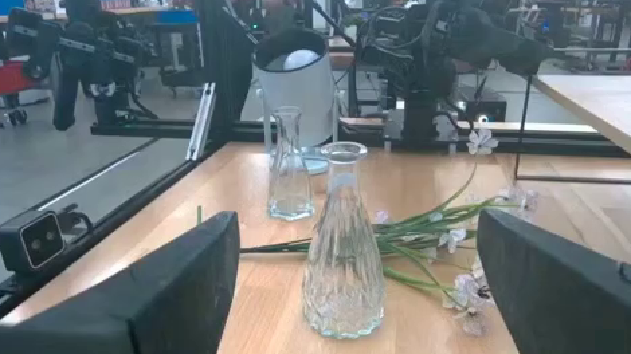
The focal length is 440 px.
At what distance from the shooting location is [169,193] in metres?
0.59

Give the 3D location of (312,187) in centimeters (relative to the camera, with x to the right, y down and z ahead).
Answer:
(-0.5, 1.3, 59.6)

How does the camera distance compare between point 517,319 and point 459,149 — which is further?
point 459,149

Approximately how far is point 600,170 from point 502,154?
136mm

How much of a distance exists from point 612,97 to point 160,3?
4658 millimetres

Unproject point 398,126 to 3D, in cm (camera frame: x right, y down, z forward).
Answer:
(14.5, -8.9, 75.2)

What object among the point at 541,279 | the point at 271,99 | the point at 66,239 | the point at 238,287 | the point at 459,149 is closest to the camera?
the point at 541,279

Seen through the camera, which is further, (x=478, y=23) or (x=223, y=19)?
(x=223, y=19)

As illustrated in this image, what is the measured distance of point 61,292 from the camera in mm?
394

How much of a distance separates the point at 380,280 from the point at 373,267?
0.054ft

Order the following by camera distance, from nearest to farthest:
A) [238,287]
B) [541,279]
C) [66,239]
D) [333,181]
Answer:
1. [541,279]
2. [333,181]
3. [238,287]
4. [66,239]

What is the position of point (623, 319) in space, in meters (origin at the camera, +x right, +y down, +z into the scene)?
(0.045, 0.021, 0.063)

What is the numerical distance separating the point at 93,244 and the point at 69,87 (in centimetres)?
32.9

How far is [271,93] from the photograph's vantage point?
1.915 ft

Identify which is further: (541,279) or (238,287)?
(238,287)

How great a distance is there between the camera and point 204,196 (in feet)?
1.91

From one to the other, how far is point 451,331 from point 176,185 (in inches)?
16.90

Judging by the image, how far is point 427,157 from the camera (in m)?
0.69

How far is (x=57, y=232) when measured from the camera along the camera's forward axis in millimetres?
425

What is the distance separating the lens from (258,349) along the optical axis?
323mm

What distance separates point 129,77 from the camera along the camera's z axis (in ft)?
2.54

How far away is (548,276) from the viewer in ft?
0.26

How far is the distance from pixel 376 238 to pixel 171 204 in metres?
0.28
